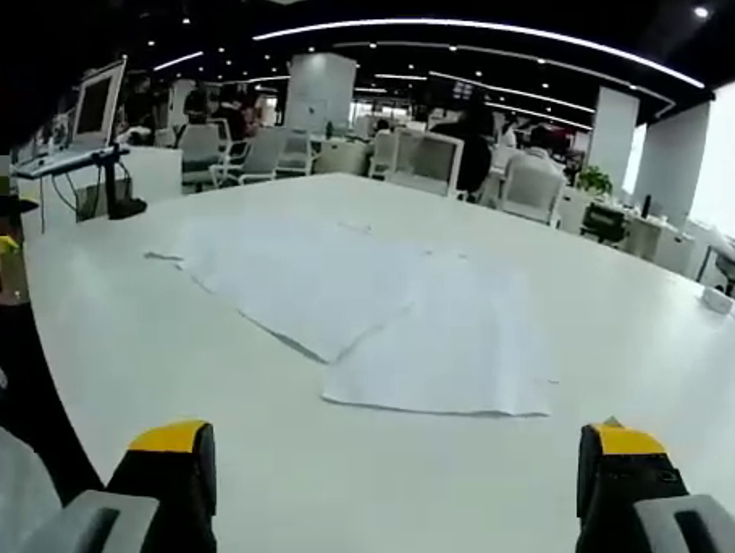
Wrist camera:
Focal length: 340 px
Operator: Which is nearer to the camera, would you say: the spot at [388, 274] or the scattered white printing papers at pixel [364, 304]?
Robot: The scattered white printing papers at pixel [364, 304]
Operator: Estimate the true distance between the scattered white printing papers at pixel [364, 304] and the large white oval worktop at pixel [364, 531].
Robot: 27.4 centimetres
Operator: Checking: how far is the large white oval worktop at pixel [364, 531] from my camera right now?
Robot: 16.2 centimetres
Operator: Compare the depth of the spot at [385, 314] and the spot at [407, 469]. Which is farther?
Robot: The spot at [385, 314]
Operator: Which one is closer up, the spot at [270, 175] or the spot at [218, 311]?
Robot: The spot at [218, 311]
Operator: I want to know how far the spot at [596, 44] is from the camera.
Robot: 255.2 centimetres
